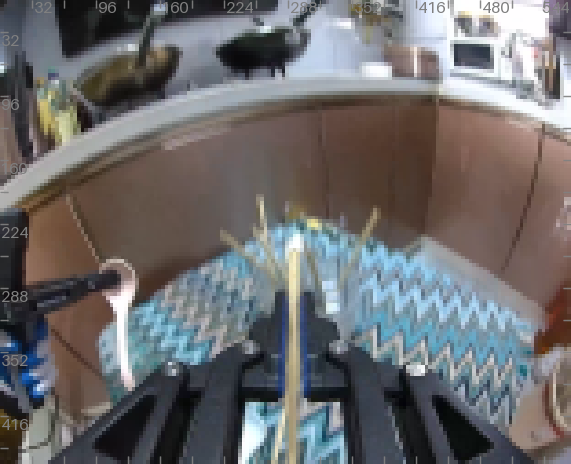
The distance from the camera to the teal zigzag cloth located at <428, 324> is 31.0 centimetres.
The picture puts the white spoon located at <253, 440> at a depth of 20.2 centimetres.
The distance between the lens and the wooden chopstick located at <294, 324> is 10.7 centimetres.
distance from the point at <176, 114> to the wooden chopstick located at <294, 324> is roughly 41.5 centimetres
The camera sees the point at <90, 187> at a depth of 34.3 centimetres.
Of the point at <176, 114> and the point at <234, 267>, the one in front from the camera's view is the point at <176, 114>.
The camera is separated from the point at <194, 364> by 30.9 centimetres.
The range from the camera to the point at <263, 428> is 20.9 centimetres.
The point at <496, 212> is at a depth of 68.8 centimetres.
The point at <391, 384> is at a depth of 6.2 centimetres.
